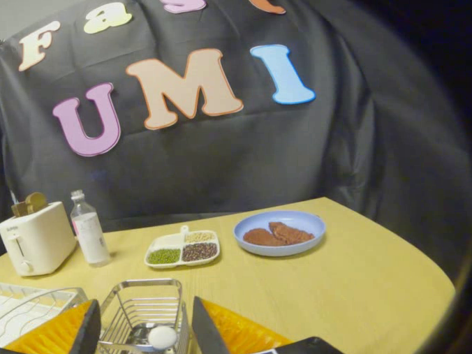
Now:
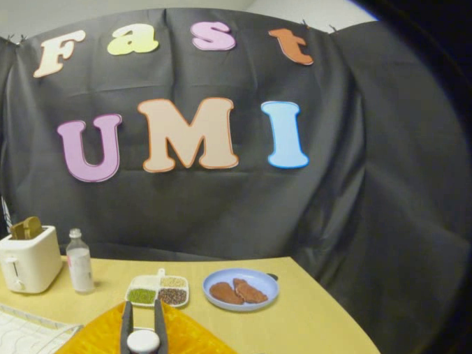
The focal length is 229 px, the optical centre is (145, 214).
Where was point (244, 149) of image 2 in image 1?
[246, 93]
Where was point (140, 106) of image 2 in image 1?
[129, 69]
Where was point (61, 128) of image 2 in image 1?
[56, 110]
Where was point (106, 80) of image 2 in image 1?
[90, 56]
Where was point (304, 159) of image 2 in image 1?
[309, 93]
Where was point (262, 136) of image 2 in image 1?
[260, 78]
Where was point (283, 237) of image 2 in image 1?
[312, 175]
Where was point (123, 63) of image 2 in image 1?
[102, 38]
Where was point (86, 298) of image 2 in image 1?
[101, 270]
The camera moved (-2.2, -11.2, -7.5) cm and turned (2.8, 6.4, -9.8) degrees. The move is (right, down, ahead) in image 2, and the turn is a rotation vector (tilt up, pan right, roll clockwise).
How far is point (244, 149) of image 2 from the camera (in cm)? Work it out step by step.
Same point in image 1: (246, 93)
Lens distortion: too large to triangulate
Depth by eye ≈ 75.4 cm
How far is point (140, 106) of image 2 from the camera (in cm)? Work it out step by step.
Same point in image 1: (129, 69)
Lens distortion: too large to triangulate
Depth by eye ≈ 81.1 cm
